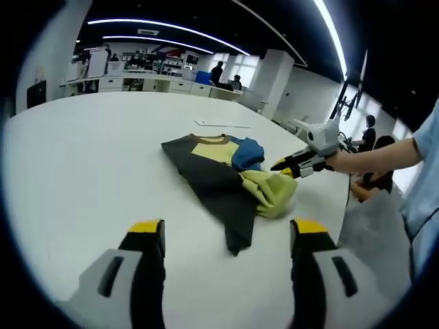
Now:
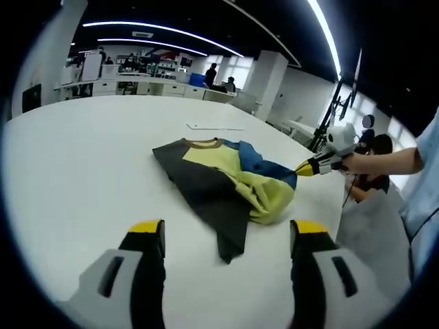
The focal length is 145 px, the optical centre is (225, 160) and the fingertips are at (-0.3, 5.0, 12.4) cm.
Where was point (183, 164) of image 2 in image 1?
[192, 158]
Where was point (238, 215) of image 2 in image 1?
[245, 210]
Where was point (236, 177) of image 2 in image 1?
[243, 172]
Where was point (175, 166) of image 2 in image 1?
[184, 161]
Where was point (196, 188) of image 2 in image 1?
[205, 182]
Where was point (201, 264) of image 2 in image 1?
[209, 257]
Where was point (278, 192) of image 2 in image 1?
[282, 186]
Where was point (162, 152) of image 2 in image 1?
[171, 147]
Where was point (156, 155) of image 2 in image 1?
[165, 150]
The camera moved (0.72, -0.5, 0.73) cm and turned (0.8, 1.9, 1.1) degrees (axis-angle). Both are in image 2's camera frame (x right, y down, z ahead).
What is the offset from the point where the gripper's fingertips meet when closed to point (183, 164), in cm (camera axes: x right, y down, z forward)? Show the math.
In image 1: (192, 158)
Lens distortion: small
With the camera's turn undone = (192, 158) rotated by (-0.8, -1.9, -1.1) degrees = (187, 161)
Parallax in x = 187 - 183 = 4 px, too small to triangulate
Depth ~ 27.2 cm
Right of the camera ~ -8.2 cm
Down from the camera ~ 0.7 cm
From the fingertips = (right, down, depth) - fingertips = (-8.2, 0.7, 27.2) - (-0.3, 5.0, 12.4) = (-7.9, -4.3, 14.8) cm
If I closed now, would that point be between the fingertips? no
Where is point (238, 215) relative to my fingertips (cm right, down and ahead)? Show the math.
In image 1: (245, 210)
Lens distortion: small
With the camera's turn undone = (245, 210) rotated by (-0.8, -1.9, -1.1) degrees = (241, 212)
Parallax in x = 241 - 238 = 3 px, too small to triangulate
Depth ~ 22.9 cm
Right of the camera ~ 2.1 cm
Down from the camera ~ 9.2 cm
From the fingertips = (right, down, depth) - fingertips = (2.1, 9.2, 22.9) - (-0.3, 5.0, 12.4) = (2.4, 4.2, 10.5) cm
If I closed now, would that point be between the fingertips? no
